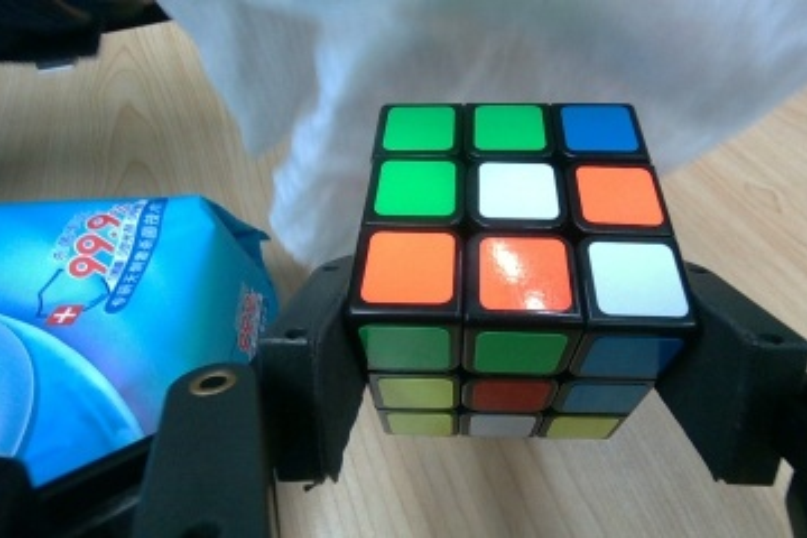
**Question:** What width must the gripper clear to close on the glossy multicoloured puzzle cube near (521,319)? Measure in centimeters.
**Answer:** about 5 cm

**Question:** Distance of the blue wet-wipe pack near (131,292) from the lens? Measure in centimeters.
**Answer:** about 13 cm

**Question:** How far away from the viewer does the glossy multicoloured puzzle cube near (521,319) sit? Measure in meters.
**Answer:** about 0.07 m

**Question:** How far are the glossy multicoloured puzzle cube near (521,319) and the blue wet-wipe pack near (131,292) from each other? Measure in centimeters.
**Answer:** about 11 cm

